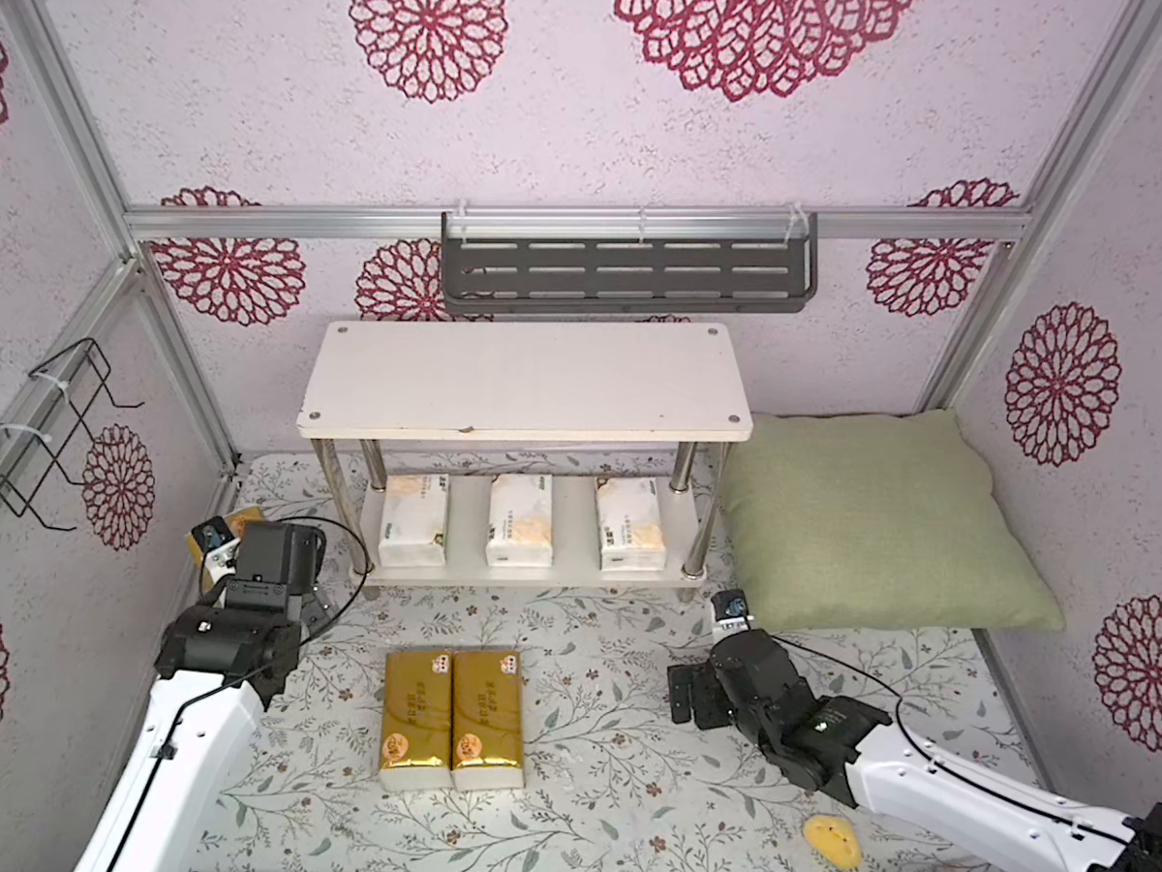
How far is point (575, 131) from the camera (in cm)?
88.2
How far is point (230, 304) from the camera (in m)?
1.055
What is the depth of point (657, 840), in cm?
84.3
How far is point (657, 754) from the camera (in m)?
0.906
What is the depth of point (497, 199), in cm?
94.2
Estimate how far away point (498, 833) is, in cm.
84.7
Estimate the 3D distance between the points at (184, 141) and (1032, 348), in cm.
114.2
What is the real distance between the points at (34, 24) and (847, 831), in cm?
125.2
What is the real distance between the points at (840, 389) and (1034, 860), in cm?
86.1
